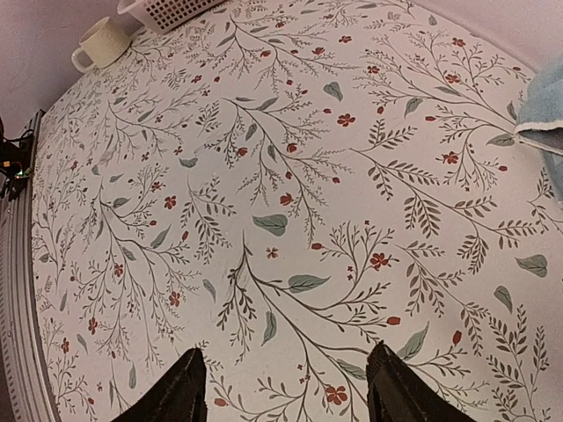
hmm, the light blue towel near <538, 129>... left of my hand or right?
Right
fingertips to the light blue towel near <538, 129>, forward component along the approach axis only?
Approx. 5.9 inches
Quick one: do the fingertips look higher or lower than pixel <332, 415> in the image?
Higher
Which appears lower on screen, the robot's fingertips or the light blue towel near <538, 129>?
The robot's fingertips
